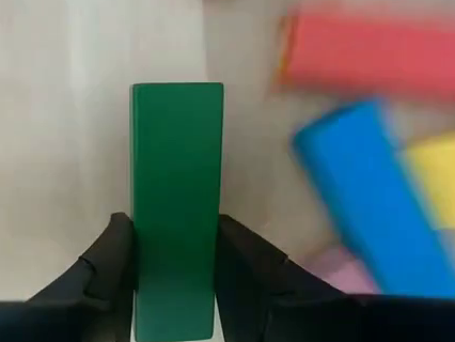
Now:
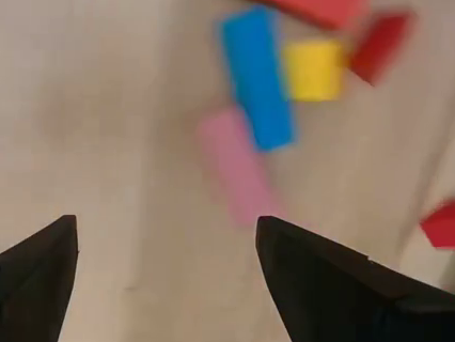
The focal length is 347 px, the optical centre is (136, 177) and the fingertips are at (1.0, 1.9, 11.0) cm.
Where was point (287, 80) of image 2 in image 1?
[427, 200]
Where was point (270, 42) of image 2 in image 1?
[387, 145]
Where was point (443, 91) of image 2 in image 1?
out of view
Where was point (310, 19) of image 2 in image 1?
[438, 103]
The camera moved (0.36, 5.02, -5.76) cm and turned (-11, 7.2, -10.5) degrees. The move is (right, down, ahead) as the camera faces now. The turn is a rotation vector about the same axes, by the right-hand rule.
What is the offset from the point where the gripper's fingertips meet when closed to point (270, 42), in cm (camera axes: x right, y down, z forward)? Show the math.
In image 1: (387, 145)
Lens distortion: small
Without the rotation = (387, 145) rotated by (11, -7.2, 10.5) degrees = (338, 122)
Shift in y = 122 - 42 = 80 px
Pixels from centre = 122 - 177 = -55 px
Depth = (focal length * move down - pixels from centre * move ahead) / shift = (347 * 5.02 - (-55) * (-5.76)) / 80 = (1741.94 - 316.8) / 80 = 1425.14 / 80 = 17.8 cm
Right of the camera = (x - centre x) * depth / focal length = (270 - 136) * 17.8 / 347 = 6.9 cm
Down from the camera = (y - centre y) * depth / focal length = (42 - 177) * 17.8 / 347 = -6.9 cm
From the fingertips = (right, down, depth) - fingertips = (6.9, -6.9, 17.8) - (1.0, 1.9, 11.0) = (5.9, -8.8, 6.8) cm
If I closed now, would that point be between the fingertips? no
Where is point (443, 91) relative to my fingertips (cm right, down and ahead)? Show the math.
In image 1: out of view, so can't triangulate
Estimated depth: about 21.2 cm
Right of the camera: about 19.0 cm
Down from the camera: about -5.3 cm
From the fingertips = (right, down, depth) - fingertips = (19.0, -5.3, 21.2) - (1.0, 1.9, 11.0) = (18.0, -7.2, 10.2) cm
If I closed now, would that point be between the fingertips? no
